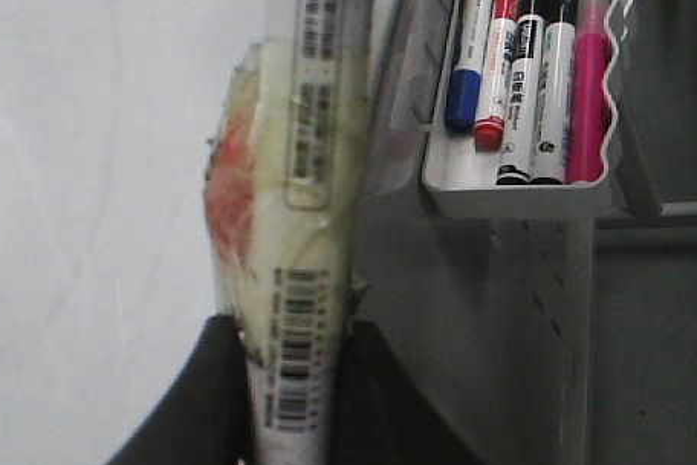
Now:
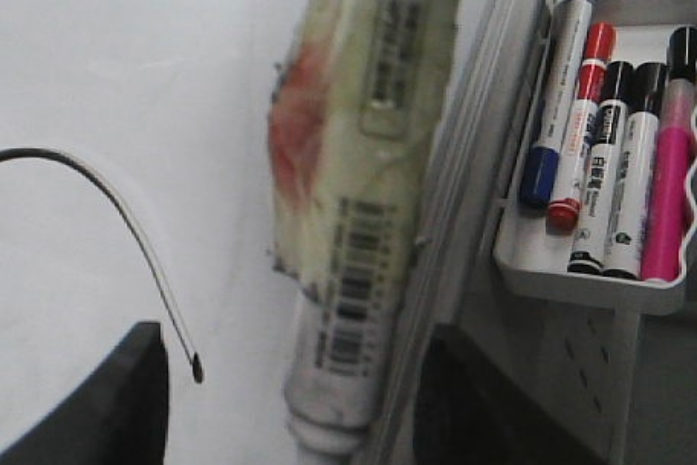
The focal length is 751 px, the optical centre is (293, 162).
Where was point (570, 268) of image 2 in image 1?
[499, 182]
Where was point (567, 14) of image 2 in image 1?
out of view
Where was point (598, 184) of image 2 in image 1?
[520, 98]
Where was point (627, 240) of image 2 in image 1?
[551, 148]
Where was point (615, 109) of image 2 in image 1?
[532, 23]
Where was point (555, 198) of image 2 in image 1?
[480, 117]
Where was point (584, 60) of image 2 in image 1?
out of view
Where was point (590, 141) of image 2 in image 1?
[510, 58]
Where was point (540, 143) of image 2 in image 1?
[461, 65]
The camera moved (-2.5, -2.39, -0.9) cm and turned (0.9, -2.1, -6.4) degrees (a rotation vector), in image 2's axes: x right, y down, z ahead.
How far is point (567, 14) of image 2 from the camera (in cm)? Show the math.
Match in image 1: out of view, so can't triangulate
Depth: about 45.8 cm
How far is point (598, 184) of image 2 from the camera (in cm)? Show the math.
Match in image 1: (520, 98)
Lens distortion: small
With the camera's turn undone = (520, 98) rotated by (-0.9, 2.1, 6.4) degrees = (555, 137)
Shift in y = 137 - 184 = -47 px
Pixels from centre = 137 - 162 = -25 px
Depth = (focal length * move down - pixels from centre * move ahead) / shift = (751 * (-2.39) - (-25) * (-0.9)) / (-47) = (-1794.89 - 22.5) / (-47) = -1817.39 / (-47) = 38.7 cm
